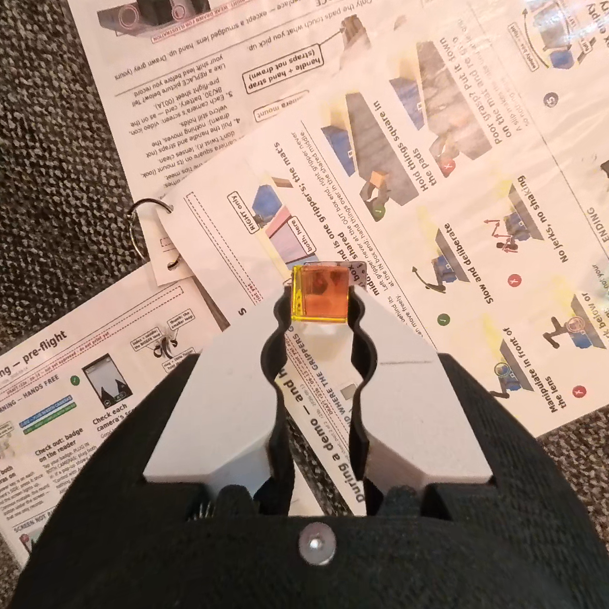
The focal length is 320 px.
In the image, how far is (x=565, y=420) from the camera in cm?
21.0

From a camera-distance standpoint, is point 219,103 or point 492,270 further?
point 219,103

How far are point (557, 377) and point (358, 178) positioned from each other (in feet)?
0.630

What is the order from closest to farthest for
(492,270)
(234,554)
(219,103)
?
(234,554) < (492,270) < (219,103)

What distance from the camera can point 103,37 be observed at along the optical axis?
247mm

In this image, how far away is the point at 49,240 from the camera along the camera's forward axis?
0.269 m

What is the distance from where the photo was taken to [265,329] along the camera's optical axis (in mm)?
106

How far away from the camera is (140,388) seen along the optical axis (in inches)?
10.43

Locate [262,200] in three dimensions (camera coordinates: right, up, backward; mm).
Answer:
(-28, 71, -231)

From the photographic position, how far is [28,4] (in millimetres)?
254

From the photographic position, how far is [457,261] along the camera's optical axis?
0.216 m

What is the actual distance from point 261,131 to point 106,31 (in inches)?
5.27

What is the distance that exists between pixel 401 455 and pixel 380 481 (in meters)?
0.011

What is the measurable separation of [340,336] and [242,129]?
0.527 ft

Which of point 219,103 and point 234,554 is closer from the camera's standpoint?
point 234,554

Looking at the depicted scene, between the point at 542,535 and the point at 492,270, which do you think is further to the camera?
the point at 492,270

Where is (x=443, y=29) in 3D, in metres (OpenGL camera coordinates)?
(0.088, 0.171, -0.207)

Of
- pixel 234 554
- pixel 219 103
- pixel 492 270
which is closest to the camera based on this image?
pixel 234 554

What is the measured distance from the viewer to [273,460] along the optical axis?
2.86 inches

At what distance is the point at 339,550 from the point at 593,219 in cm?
25.2

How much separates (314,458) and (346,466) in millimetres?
26

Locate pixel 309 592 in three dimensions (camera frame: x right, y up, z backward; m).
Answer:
(0.001, -0.040, -0.043)

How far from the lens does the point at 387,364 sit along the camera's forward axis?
8.9cm
